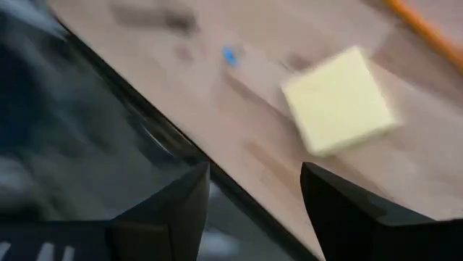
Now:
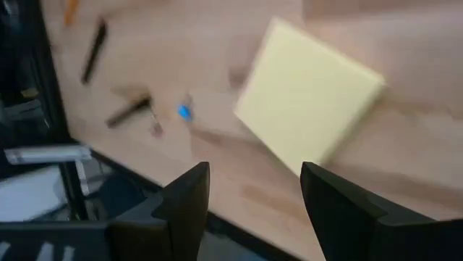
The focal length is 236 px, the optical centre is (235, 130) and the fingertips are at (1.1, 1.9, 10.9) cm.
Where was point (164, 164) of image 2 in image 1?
[169, 89]
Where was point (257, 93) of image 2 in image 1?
[309, 86]
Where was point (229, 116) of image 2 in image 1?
[272, 83]
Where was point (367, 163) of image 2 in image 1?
[361, 165]
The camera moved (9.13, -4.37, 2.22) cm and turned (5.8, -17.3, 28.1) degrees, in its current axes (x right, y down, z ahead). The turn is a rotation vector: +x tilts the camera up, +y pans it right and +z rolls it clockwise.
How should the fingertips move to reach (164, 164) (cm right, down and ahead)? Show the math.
In image 1: (169, 89)
Lens distortion: small
With the camera's turn undone = (169, 89) rotated by (-5.8, 17.3, -28.1) degrees = (234, 131)
Shift in x = 234 - 164 = 70 px
Pixels from centre = 234 - 235 = -1 px
Depth = (focal length * move right - pixels from centre * move ahead) / shift = (236 * 9.13 - (-1) * 2.22) / 70 = (2154.68 - (-2.22)) / 70 = 2156.9 / 70 = 30.8 cm
Right of the camera = (x - centre x) * depth / focal length = (164 - 235) * 30.8 / 236 = -9.3 cm
Down from the camera = (y - centre y) * depth / focal length = (164 - 130) * 30.8 / 236 = 4.4 cm
Offset = (right, down, depth) - fingertips = (-9.3, 4.4, 30.8) - (1.1, 1.9, 10.9) = (-10.4, 2.5, 19.9) cm
Is that point where the fingertips would close? no
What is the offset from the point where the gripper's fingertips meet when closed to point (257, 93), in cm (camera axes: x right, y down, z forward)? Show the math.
In image 1: (309, 86)
Lens distortion: small
With the camera's turn undone = (309, 86) rotated by (-5.8, 17.3, -28.1) degrees = (363, 54)
Shift in x = 363 - 257 = 106 px
Pixels from centre = 363 - 235 = 128 px
Depth = (focal length * move right - pixels from centre * move ahead) / shift = (236 * 9.13 - 128 * 2.22) / 106 = (2154.68 - 284.16) / 106 = 1870.52 / 106 = 17.6 cm
Right of the camera = (x - centre x) * depth / focal length = (257 - 235) * 17.6 / 236 = 1.6 cm
Down from the camera = (y - centre y) * depth / focal length = (93 - 130) * 17.6 / 236 = -2.8 cm
Offset = (right, down, depth) - fingertips = (1.6, -2.8, 17.6) - (1.1, 1.9, 10.9) = (0.5, -4.7, 6.7) cm
Is that point where the fingertips would close? no
